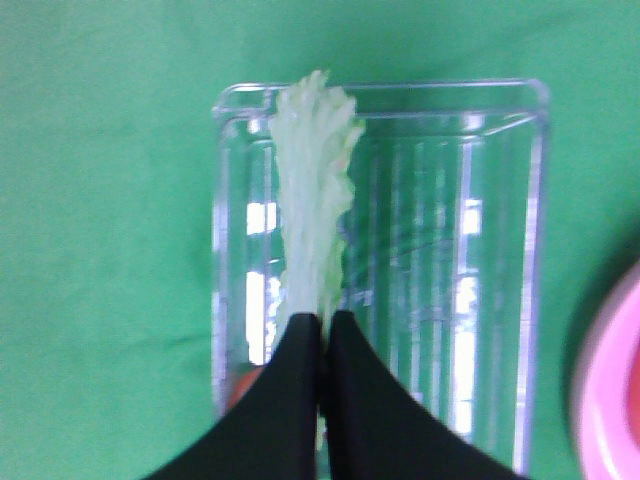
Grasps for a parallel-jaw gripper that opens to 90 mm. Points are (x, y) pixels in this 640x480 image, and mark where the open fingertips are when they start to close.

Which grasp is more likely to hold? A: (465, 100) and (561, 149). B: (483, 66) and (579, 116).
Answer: A

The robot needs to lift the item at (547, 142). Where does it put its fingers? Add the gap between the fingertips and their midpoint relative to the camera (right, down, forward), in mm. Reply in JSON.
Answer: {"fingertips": [[431, 119], [599, 120]], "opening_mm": 81, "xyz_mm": [95, -47, 239]}

